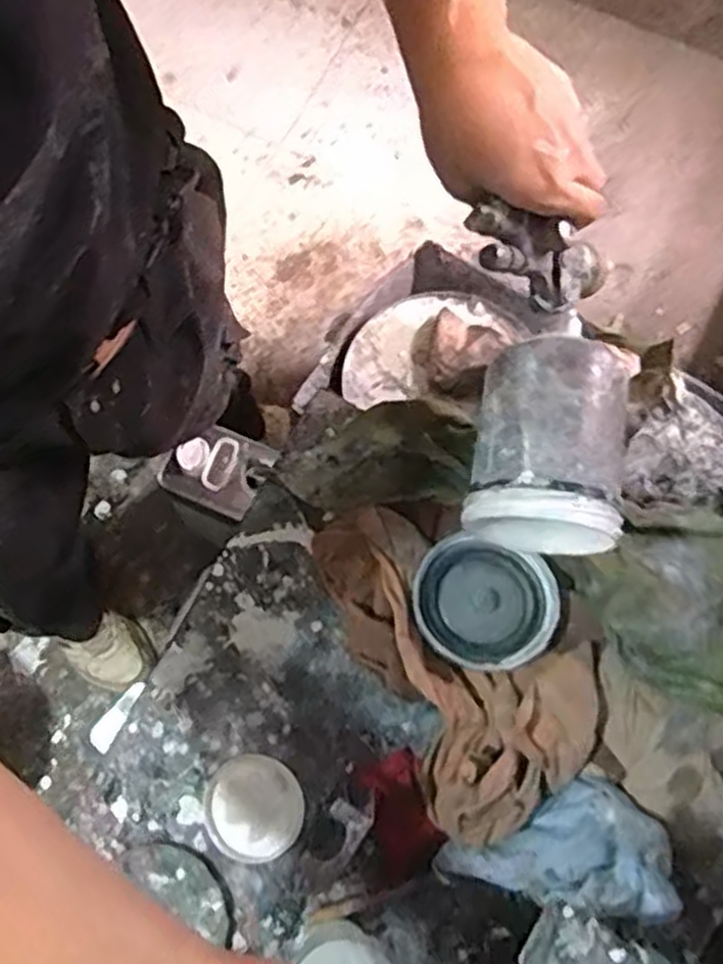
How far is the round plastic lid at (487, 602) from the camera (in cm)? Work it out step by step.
Opposite edges: (411, 602), (563, 602)
Real span ≈ 10.9 cm
Span in the image = 563 − 411 = 152 px
Focal length ≈ 790 px
Depth = focal length × real span ÷ span in the image = 790 × 10.9 ÷ 152 = 56.7 cm
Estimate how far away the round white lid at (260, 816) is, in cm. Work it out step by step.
Opposite edges: (254, 753), (254, 865)
Real span ≈ 8.1 cm
Span in the image = 865 − 753 = 112 px
Depth = focal length × real span ÷ span in the image = 790 × 8.1 ÷ 112 = 57.1 cm
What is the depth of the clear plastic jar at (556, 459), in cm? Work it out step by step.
Opposite edges: (553, 333), (553, 556)
Real span ≈ 14.1 cm
Span in the image = 556 − 333 = 223 px
Depth = focal length × real span ÷ span in the image = 790 × 14.1 ÷ 223 = 50.0 cm
